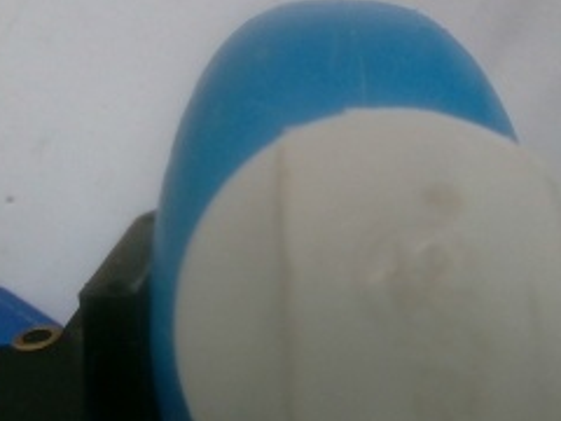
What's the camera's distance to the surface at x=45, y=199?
I'd estimate 364 millimeters.
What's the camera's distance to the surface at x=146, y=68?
I'd estimate 368 millimeters.
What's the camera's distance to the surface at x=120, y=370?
I'd estimate 79 millimeters.
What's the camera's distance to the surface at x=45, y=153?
I'd estimate 367 millimeters.
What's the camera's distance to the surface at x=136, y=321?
I'd estimate 79 millimeters.
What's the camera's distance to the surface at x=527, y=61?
I'd estimate 354 millimeters.
